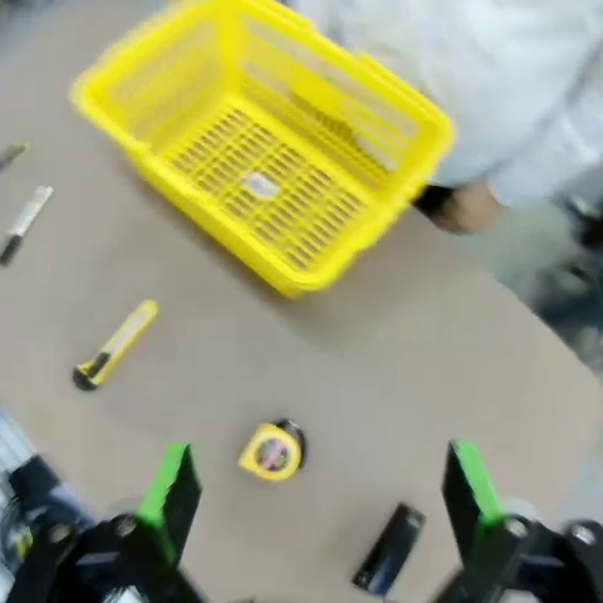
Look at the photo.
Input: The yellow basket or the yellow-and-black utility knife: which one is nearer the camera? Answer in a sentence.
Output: The yellow-and-black utility knife is nearer.
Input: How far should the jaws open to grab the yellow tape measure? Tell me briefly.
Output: Approximately 2.6 inches.
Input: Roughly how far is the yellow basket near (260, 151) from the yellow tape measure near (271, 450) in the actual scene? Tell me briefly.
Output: Best guess: 15.8 inches.
